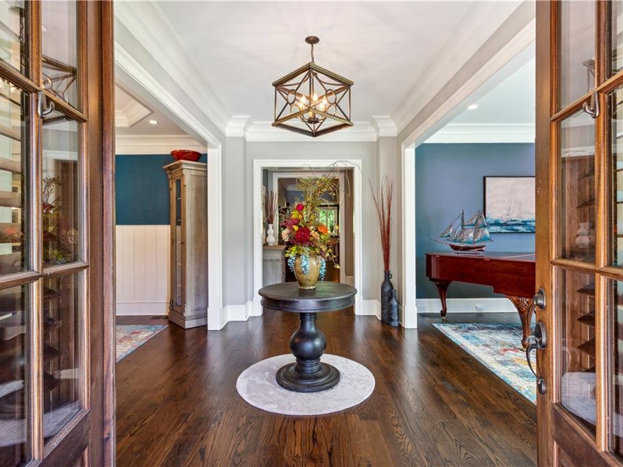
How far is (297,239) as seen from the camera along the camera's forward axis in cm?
242

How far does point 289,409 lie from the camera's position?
2075 millimetres

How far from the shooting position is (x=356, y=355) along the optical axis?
2.98 metres

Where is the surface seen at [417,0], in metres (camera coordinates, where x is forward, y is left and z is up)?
(1.97, -0.67, 1.48)

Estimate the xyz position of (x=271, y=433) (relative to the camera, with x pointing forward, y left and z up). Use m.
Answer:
(1.85, 0.23, -1.19)

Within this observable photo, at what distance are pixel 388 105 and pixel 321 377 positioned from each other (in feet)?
9.93

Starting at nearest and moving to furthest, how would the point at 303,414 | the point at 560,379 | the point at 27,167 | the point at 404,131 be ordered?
1. the point at 27,167
2. the point at 560,379
3. the point at 303,414
4. the point at 404,131

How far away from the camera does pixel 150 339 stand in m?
3.51

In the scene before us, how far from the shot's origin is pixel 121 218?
4582 millimetres

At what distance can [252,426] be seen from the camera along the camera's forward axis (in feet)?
6.33

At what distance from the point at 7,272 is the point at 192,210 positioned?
3.45 metres

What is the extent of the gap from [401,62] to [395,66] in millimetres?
79

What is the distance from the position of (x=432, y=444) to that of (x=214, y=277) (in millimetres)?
2923

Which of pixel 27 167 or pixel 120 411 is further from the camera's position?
pixel 120 411

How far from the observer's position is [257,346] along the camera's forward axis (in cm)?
328

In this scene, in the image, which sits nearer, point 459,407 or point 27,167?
point 27,167

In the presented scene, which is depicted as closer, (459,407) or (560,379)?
(560,379)

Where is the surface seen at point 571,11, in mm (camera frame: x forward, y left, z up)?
(813, -691, 588)

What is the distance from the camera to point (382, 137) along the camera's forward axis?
4193 mm

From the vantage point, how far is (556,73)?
34.0 inches

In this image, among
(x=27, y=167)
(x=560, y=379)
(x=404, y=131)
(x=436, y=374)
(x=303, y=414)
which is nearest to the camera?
(x=27, y=167)

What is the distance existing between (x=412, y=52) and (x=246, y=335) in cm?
330

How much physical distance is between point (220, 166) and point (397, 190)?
7.58 ft
